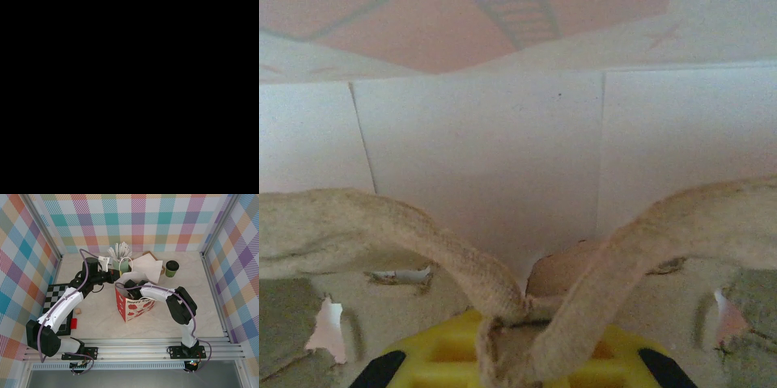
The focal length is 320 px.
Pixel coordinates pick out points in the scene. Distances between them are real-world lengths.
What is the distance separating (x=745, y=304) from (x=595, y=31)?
79 mm

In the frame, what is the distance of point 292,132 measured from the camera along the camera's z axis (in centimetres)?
8.5

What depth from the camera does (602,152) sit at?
0.084m

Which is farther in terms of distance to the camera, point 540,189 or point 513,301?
point 540,189

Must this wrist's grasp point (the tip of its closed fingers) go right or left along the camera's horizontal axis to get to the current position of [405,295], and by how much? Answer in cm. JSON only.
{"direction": "left", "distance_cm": 3.3}

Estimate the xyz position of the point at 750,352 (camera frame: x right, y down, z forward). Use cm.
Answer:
(6.3, 4.2, 8.5)

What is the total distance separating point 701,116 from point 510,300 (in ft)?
0.213

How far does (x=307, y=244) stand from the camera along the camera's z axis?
0.068 meters

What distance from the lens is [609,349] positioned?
62mm

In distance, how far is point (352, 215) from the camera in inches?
2.45

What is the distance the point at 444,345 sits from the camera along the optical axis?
6.6cm

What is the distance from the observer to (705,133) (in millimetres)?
81

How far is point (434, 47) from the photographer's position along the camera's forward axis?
75 millimetres

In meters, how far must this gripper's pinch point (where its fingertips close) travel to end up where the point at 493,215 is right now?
0.030

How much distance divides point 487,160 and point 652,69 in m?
0.046

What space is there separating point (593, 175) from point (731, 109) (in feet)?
0.122

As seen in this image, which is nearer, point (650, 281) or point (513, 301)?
point (513, 301)

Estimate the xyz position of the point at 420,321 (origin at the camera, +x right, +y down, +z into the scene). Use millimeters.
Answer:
(-28, 37, 93)

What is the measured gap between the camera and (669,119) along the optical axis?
0.080 metres

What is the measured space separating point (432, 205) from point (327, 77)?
0.042 metres

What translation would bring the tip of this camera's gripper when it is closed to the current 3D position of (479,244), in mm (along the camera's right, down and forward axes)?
(-12, -20, 5)

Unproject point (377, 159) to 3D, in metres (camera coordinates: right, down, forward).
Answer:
(-0.038, -0.010, 0.087)

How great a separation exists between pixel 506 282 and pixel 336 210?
37 mm
